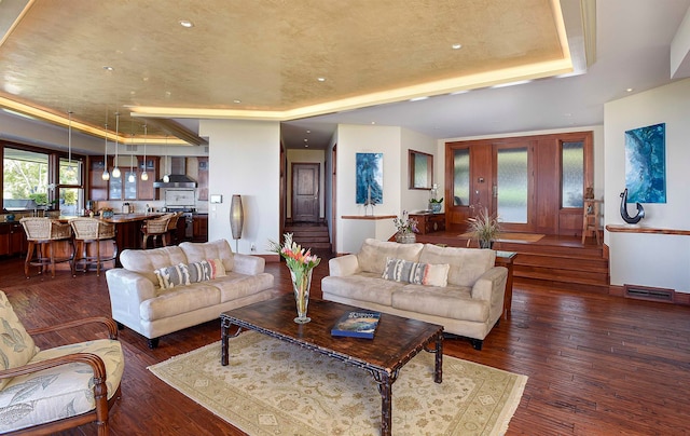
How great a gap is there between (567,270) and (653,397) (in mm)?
3704

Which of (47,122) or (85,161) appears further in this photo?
(85,161)

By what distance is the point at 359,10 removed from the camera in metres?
3.25

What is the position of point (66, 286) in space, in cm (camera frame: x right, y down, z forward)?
(-430, 106, 547)

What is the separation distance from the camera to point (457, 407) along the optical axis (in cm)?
232

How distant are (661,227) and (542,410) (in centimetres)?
435

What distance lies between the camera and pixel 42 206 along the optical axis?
28.5ft

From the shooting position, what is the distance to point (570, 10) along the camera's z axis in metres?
2.93

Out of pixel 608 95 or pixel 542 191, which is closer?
pixel 608 95

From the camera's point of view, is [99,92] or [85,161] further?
[85,161]

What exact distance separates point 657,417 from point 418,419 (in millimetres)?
1514

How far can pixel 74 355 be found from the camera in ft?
5.70

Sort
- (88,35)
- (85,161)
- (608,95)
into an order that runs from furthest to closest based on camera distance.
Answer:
(85,161)
(608,95)
(88,35)

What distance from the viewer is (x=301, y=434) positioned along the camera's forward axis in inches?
80.8

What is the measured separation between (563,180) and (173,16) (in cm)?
855

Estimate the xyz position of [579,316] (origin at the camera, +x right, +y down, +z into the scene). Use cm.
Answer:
(277, 117, 419)

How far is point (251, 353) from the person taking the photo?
3133 mm

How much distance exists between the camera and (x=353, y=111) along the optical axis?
645 centimetres

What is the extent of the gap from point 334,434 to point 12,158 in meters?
10.1

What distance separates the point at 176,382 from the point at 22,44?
166 inches

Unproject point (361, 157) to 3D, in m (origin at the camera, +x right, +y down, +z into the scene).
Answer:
(0.37, -1.36, 7.89)

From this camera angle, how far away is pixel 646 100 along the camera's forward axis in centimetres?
525

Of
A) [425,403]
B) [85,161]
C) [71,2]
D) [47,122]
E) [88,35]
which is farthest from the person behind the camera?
[85,161]
